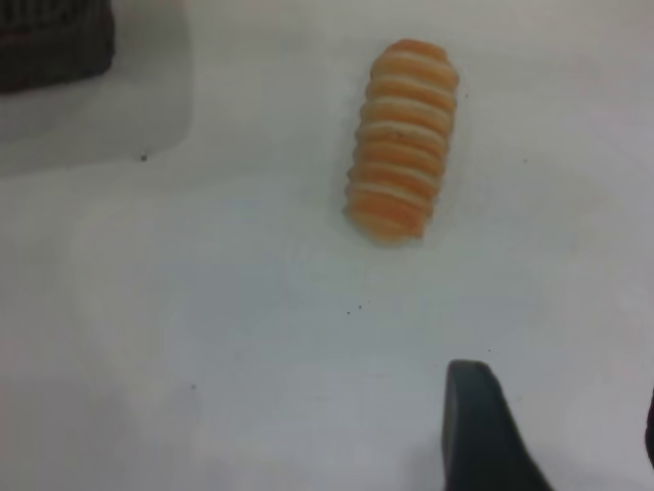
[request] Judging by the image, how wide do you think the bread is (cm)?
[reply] 6 cm
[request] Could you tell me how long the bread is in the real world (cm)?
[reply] 15 cm
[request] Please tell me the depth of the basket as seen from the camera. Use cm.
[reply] 45 cm
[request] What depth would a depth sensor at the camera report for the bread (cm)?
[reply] 41 cm
